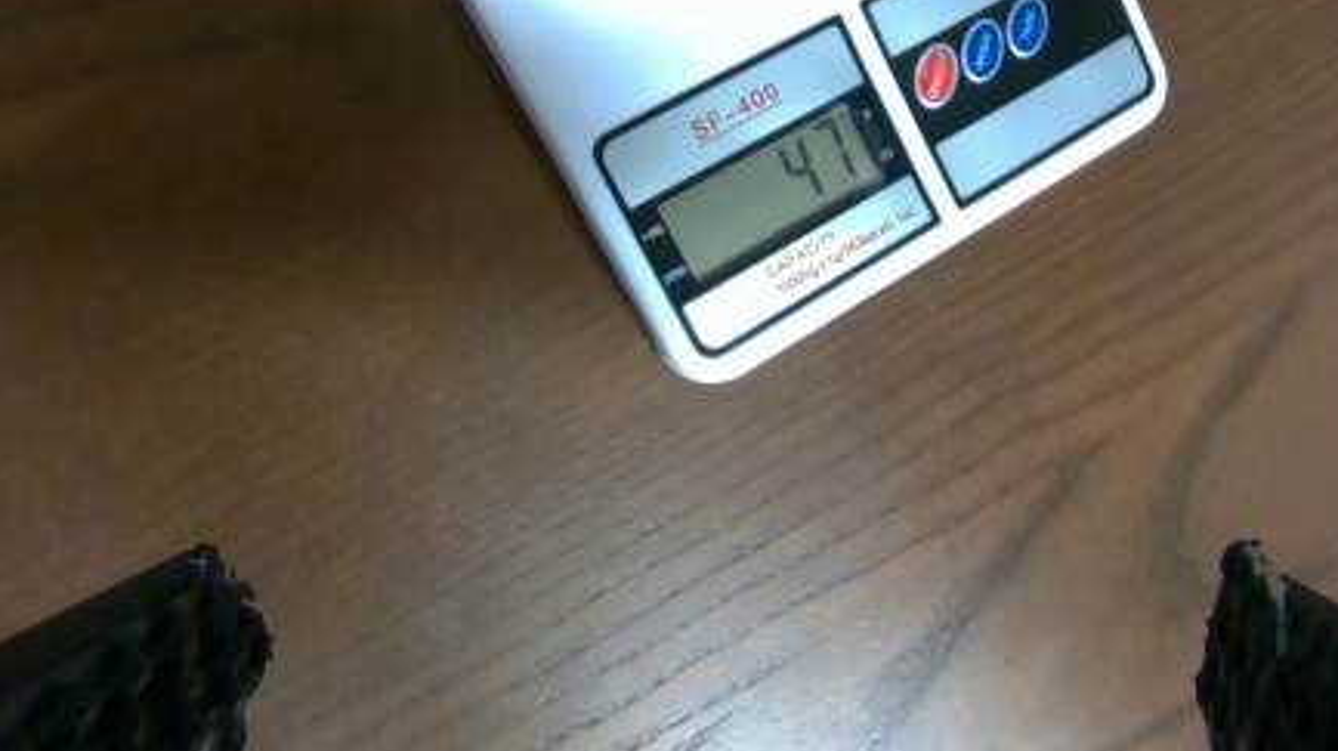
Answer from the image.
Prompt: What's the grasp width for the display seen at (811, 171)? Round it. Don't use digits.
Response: two centimetres

